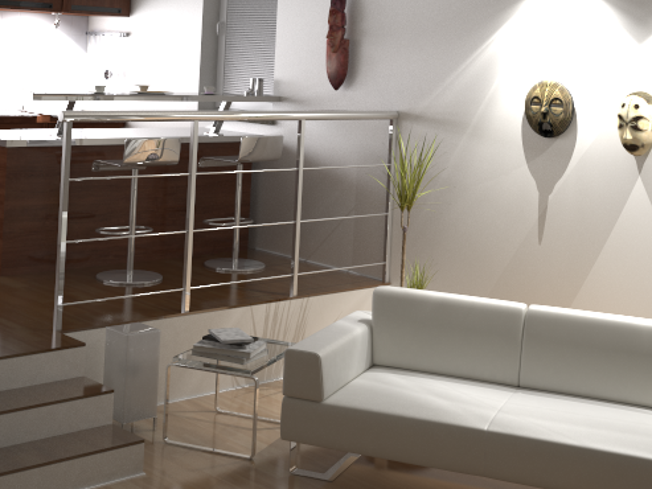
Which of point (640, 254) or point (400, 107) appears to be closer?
point (640, 254)

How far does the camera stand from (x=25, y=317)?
5891 millimetres

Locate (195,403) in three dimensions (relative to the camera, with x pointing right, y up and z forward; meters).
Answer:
(-0.67, -0.80, 6.20)

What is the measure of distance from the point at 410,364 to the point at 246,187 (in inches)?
110

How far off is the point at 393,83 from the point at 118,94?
168cm

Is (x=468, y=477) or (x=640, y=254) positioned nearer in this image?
(x=468, y=477)

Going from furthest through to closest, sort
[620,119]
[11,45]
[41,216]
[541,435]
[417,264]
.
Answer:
[11,45], [41,216], [417,264], [620,119], [541,435]

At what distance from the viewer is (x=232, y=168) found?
7872 millimetres

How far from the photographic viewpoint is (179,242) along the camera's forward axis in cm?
767

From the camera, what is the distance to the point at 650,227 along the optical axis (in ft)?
19.3

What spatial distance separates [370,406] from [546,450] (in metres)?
0.74

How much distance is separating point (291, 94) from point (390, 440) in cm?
336

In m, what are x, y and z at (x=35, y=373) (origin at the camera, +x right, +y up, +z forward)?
(-1.29, -0.56, 5.33)

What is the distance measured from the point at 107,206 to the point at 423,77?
211 cm

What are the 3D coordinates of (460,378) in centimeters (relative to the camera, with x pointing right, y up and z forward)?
(61, -59, 543)

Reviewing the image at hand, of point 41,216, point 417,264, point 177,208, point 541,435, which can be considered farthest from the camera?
point 177,208

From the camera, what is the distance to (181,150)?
298 inches

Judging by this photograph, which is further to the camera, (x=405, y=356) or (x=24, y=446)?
(x=405, y=356)

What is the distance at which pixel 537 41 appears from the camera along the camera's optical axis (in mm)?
6260

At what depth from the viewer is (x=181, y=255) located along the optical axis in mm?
7700

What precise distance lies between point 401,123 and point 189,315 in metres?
1.81

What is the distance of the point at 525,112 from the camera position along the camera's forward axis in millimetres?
6331

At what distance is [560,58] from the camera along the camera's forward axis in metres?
6.17
